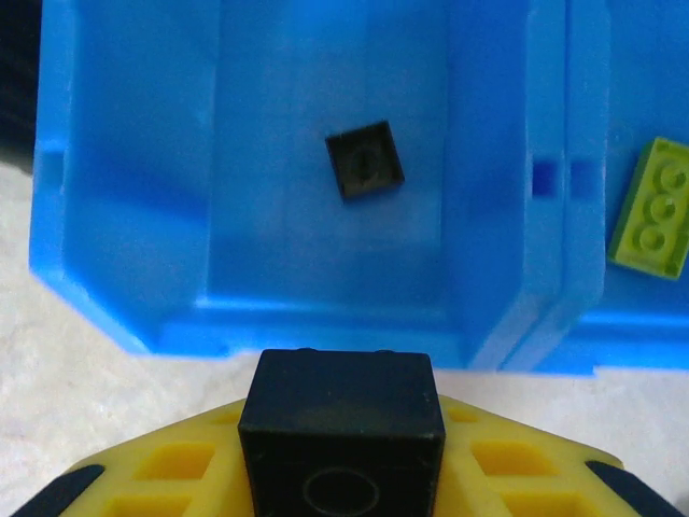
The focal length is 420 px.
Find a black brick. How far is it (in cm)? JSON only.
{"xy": [342, 442], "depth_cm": 6.4}
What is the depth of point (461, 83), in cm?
19.9
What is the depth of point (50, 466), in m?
0.235
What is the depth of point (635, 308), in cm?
21.5
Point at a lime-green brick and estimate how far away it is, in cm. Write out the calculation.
Location: (652, 208)
Edges: (641, 272), (681, 143)
Span in the image = √((681 - 641)² + (272 - 143)²) = 135 px
Actual span ≈ 6.6 cm
Distance = focal length · actual span / span in the image = 420 · 6.6 / 135 = 20.5 cm
